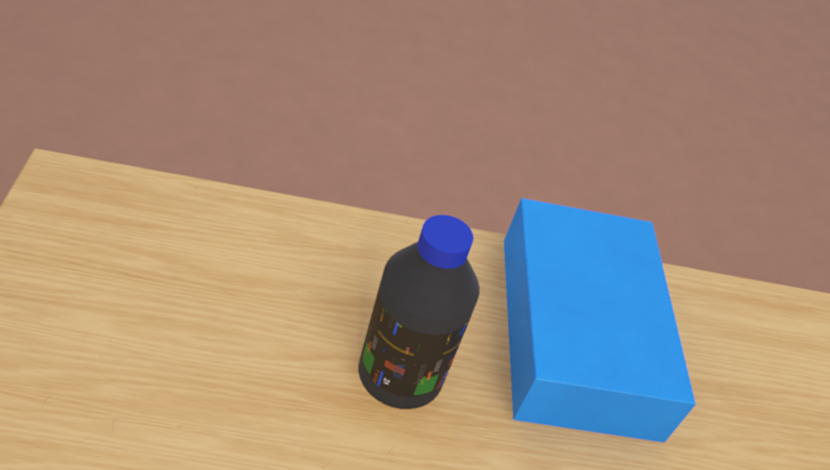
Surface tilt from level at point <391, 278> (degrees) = 58
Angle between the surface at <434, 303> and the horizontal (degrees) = 58
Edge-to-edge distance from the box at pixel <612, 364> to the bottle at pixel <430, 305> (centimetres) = 4.8
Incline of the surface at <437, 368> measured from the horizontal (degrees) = 90
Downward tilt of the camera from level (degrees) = 44
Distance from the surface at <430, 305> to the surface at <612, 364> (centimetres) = 14.5
